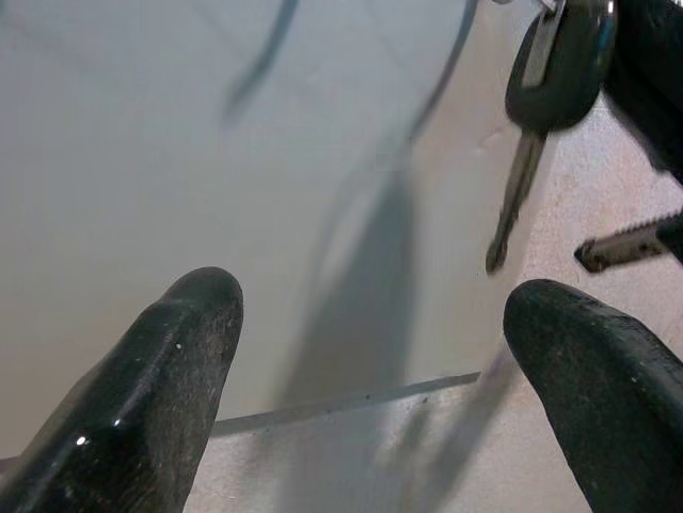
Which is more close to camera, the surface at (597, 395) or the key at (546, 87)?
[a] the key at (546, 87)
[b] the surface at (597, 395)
[b] the surface at (597, 395)
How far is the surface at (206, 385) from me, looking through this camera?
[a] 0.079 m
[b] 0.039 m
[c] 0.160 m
[a] 0.079 m
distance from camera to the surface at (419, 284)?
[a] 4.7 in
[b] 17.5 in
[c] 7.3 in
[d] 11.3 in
[c] 7.3 in
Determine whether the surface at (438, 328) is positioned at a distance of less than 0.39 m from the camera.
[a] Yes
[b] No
[a] Yes
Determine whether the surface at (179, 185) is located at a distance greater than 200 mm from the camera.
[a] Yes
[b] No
[b] No
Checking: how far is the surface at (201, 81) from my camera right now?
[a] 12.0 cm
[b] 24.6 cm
[a] 12.0 cm
